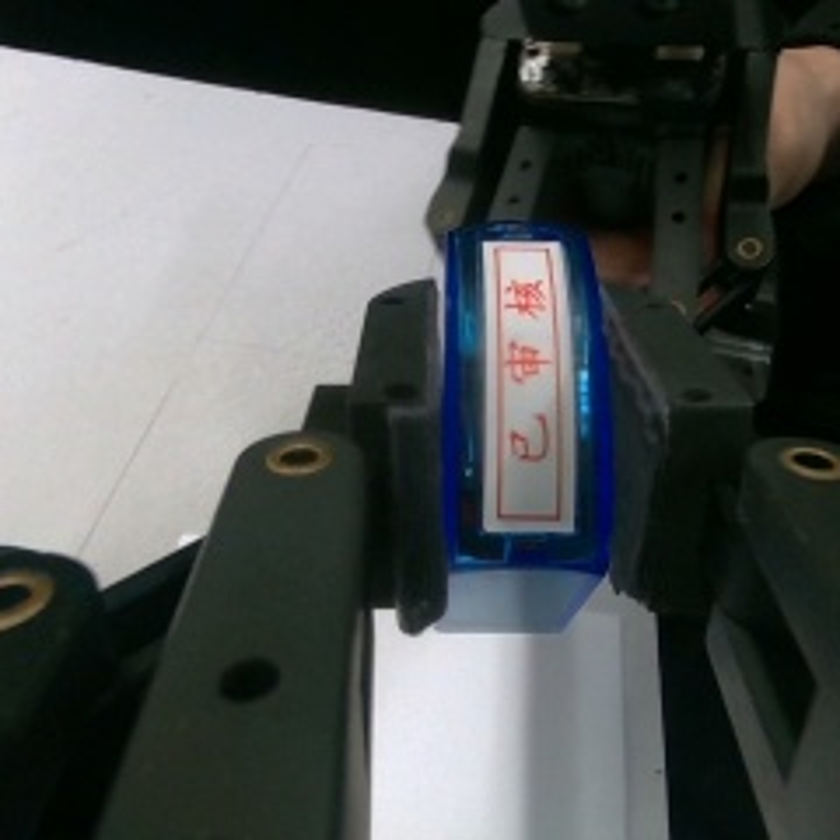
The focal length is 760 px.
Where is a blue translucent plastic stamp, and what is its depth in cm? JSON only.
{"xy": [526, 397], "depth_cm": 9.9}
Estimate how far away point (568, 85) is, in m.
0.18
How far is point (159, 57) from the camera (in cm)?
63.5
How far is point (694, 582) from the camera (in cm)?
9.3
